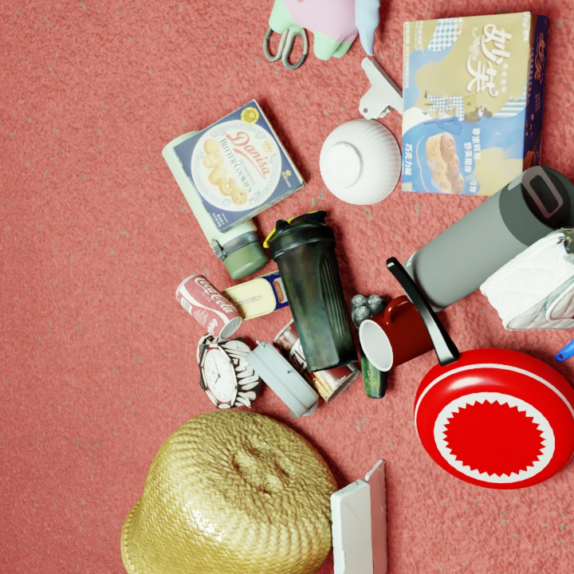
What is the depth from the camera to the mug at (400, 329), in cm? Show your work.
Edges: (362, 348), (422, 320)
Actual size across the view ~ 8.9 cm
Size in pixels = sqrt((422 - 362)**2 + (348 - 320)**2) = 66 px
Focal length ~ 730 px
Depth = focal length * actual size / size in pixels = 730 * 8.9 / 66 = 98.4 cm
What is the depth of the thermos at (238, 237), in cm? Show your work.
Edges: (173, 139), (254, 273)
Actual size across the view ~ 24.1 cm
Size in pixels = sqrt((254 - 173)**2 + (273 - 139)**2) = 157 px
Depth = focal length * actual size / size in pixels = 730 * 24.1 / 157 = 112.1 cm
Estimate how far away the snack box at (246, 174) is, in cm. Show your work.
Edges: (213, 123), (264, 210)
Actual size across the view ~ 14.8 cm
Size in pixels = sqrt((264 - 213)**2 + (210 - 123)**2) = 101 px
Depth = focal length * actual size / size in pixels = 730 * 14.8 / 101 = 107.0 cm
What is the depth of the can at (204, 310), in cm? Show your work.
Edges: (182, 280), (235, 332)
Actual size across the view ~ 10.8 cm
Size in pixels = sqrt((235 - 182)**2 + (332 - 280)**2) = 74 px
Depth = focal length * actual size / size in pixels = 730 * 10.8 / 74 = 106.5 cm
